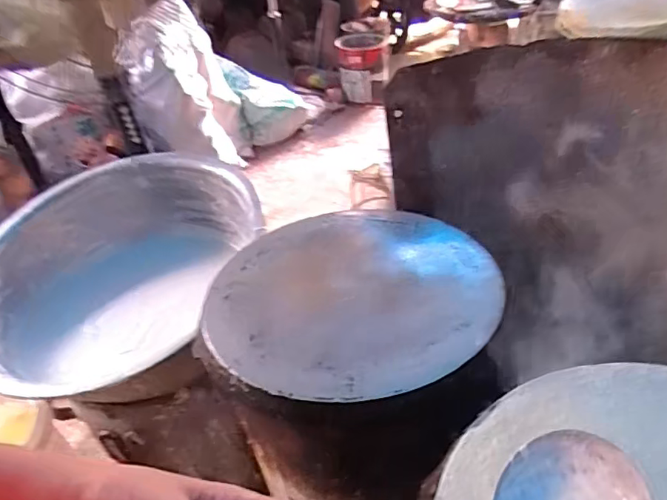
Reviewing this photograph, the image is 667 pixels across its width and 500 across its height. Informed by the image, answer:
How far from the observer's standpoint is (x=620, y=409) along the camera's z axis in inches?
17.85

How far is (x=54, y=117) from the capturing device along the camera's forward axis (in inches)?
92.29

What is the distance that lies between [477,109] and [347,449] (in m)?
0.626

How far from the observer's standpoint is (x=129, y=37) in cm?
248.0

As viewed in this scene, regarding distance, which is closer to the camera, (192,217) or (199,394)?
(199,394)

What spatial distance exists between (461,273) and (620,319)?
643 millimetres

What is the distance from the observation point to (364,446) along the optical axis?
0.628 m

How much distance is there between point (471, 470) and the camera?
0.444 meters

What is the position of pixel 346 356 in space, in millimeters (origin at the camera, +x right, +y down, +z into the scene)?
(16, 118, 575)

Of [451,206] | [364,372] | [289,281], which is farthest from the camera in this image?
[451,206]

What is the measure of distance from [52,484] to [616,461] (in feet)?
1.025

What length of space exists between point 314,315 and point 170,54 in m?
2.190

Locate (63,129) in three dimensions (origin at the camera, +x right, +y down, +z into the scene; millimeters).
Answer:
(-1110, -487, 2427)

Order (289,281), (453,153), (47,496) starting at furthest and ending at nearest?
(453,153)
(289,281)
(47,496)

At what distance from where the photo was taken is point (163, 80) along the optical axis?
250.9 centimetres

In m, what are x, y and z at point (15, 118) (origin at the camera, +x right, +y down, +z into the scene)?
(-1.289, -0.521, 2.419)

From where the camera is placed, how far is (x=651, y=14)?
4.414 ft

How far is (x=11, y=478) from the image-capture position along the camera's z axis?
27.3 cm

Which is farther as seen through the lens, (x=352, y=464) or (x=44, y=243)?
(x=44, y=243)

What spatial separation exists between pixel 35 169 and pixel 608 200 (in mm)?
2365

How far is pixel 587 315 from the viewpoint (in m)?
1.147

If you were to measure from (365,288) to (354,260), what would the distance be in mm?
63

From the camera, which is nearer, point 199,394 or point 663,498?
point 663,498
